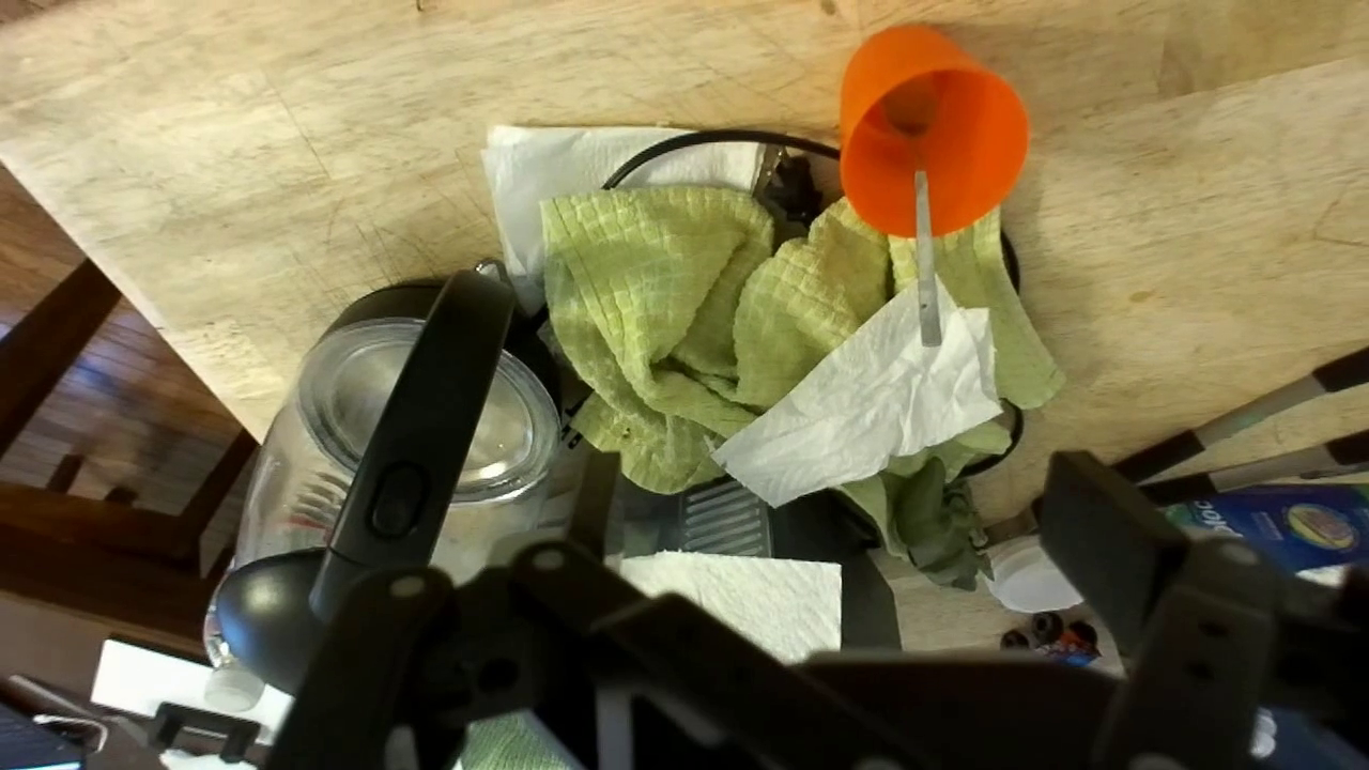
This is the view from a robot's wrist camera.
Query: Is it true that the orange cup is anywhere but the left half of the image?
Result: Yes
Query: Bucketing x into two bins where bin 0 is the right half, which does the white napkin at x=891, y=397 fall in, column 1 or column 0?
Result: Column 0
